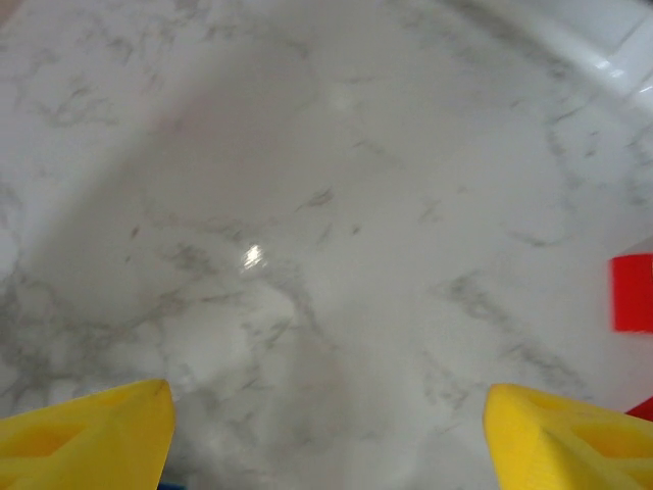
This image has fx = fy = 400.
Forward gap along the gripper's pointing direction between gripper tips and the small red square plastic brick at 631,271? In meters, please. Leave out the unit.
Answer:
0.078
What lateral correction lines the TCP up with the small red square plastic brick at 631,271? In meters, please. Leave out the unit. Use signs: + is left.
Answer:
-0.125
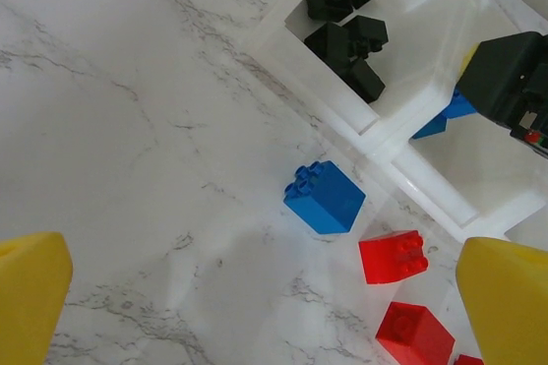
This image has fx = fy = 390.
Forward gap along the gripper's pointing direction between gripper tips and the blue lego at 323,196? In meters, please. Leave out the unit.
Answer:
0.129
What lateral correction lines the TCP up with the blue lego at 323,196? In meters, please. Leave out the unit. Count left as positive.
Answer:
-0.038
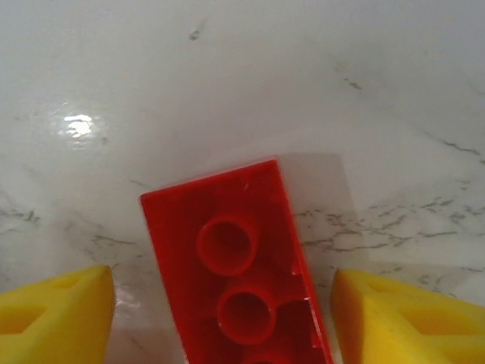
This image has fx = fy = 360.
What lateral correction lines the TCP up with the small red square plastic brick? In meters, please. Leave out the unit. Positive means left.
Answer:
-0.005
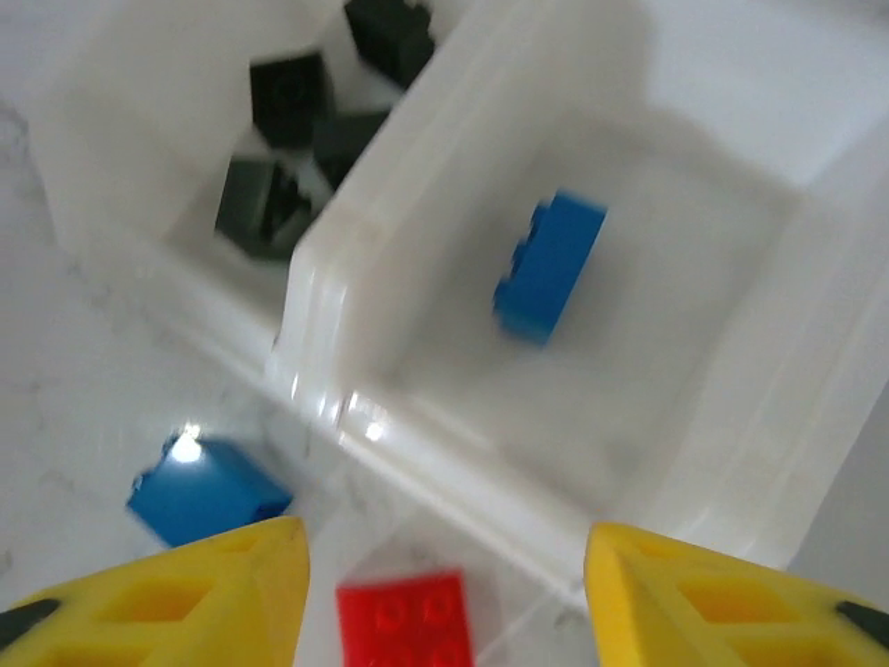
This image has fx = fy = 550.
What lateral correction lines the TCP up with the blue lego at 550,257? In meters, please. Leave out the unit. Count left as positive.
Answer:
-0.035
